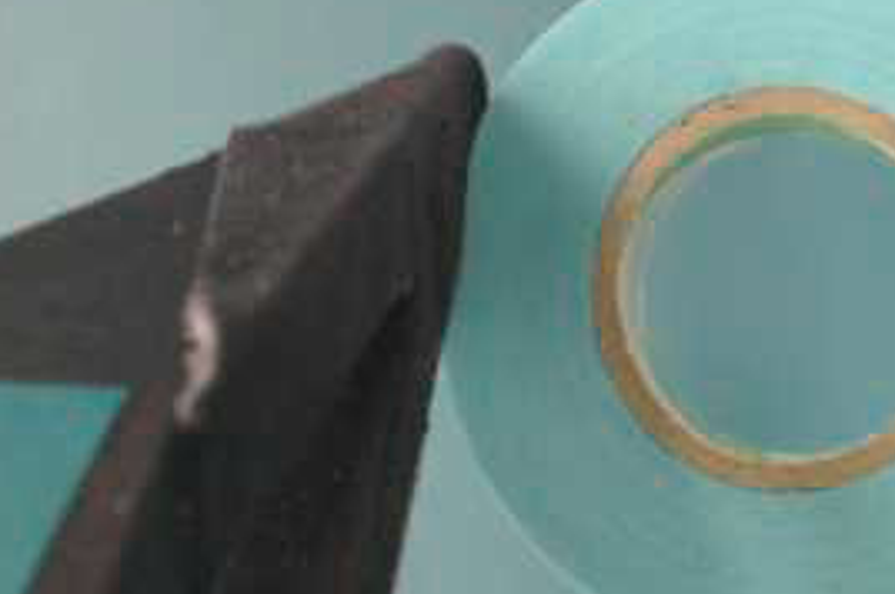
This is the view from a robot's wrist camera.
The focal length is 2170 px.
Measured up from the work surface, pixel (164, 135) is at 0.000 m.
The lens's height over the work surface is 0.222 m.
